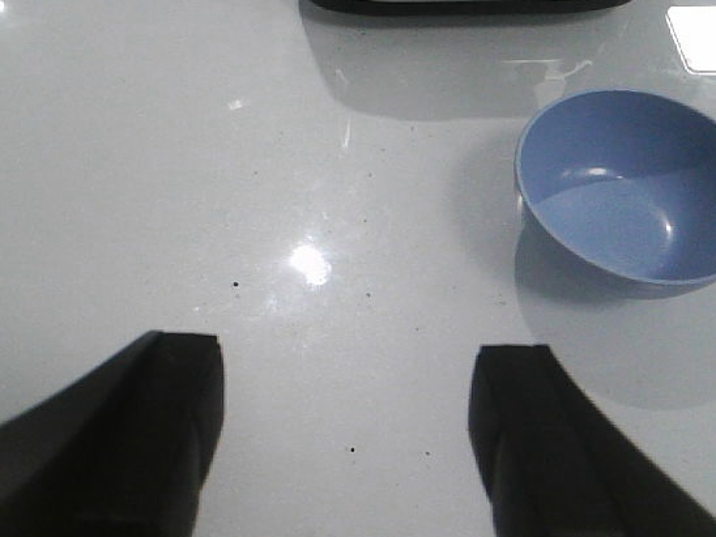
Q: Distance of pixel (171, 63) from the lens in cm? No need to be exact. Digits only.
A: 47
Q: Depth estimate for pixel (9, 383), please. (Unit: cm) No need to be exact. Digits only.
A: 35
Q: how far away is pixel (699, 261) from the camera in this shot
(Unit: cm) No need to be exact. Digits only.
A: 36
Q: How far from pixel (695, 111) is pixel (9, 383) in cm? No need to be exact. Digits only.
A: 42
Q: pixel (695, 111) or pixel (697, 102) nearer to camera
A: pixel (695, 111)
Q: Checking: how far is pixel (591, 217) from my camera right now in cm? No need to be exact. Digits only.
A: 40
